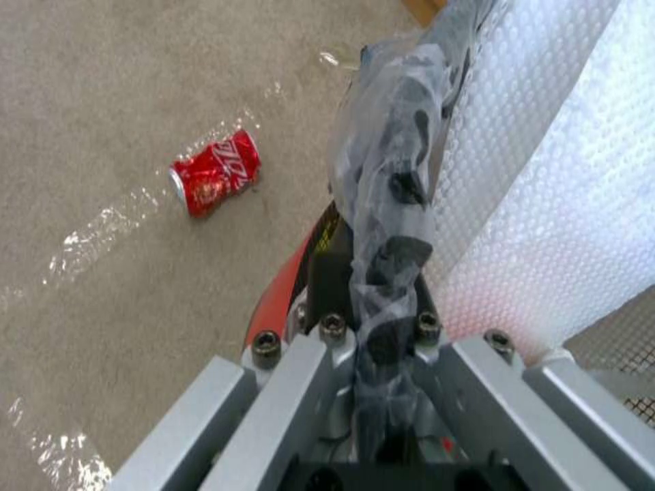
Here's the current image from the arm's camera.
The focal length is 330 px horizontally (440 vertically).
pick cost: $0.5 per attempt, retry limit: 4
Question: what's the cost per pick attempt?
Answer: $0.5 per attempt

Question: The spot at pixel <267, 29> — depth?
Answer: Somewhere near 642 mm.

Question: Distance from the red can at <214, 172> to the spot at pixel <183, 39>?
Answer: Close to 232 mm.

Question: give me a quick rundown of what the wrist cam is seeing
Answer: The view looks down past grey metal gripper parts with bolts at a beige surface with strips of clear shiny tape on it. A dented red soda can lies on its side on the left. Something long wrapped in cloudy plastic runs up from the gripper, with bubble wrap on the right.

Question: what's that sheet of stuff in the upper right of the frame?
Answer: It's a sheet of bubble wrap.

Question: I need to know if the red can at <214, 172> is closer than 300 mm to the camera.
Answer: No

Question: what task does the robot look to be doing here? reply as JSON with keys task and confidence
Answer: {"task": "possibly reaching for or picking up an item from the surface", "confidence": "low"}

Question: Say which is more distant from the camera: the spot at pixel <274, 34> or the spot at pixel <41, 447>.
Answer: My answer is the spot at pixel <274, 34>.

